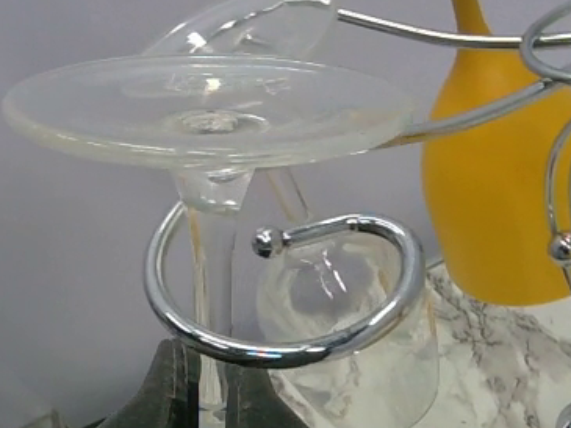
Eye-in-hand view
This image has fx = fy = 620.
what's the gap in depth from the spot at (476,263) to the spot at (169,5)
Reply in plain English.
That's about 0.155 m.

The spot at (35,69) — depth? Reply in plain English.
The depth is 0.424 m.

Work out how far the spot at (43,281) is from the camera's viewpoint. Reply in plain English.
Roughly 0.497 m from the viewpoint.

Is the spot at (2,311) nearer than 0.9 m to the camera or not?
yes

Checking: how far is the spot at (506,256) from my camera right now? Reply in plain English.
It's about 0.272 m away.

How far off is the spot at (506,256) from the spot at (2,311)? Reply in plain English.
They're about 0.407 m apart.

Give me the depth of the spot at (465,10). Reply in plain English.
The spot at (465,10) sits about 0.246 m away.

